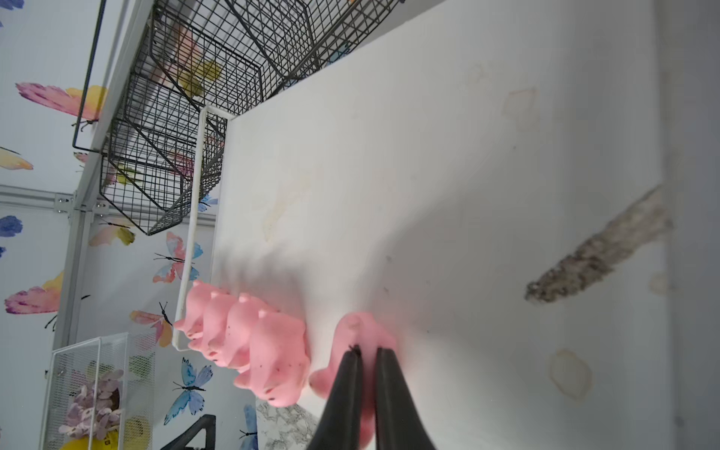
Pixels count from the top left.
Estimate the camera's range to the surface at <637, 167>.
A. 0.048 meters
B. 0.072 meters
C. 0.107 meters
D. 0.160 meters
B
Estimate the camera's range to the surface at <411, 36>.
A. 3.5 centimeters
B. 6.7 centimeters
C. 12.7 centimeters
C
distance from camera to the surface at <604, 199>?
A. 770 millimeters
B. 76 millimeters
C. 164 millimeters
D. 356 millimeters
B
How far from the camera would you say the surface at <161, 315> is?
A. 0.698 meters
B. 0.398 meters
A
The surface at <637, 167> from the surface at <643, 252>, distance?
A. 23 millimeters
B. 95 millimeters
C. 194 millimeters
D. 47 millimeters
A
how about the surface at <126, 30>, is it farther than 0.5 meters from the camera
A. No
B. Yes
A
